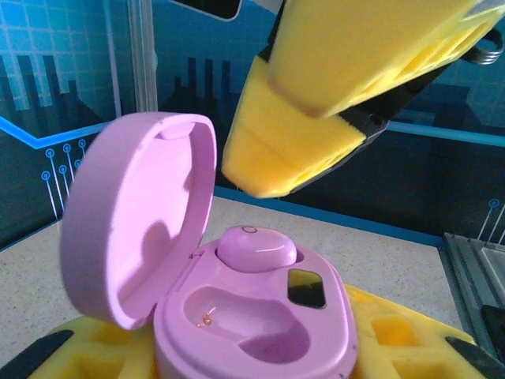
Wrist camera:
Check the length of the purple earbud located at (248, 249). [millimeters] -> Around 23 millimeters
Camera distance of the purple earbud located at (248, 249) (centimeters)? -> Around 8.8 centimeters
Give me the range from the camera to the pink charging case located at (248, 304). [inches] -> Around 2.8 inches
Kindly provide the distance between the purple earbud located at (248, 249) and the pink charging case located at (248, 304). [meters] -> Around 0.019 meters
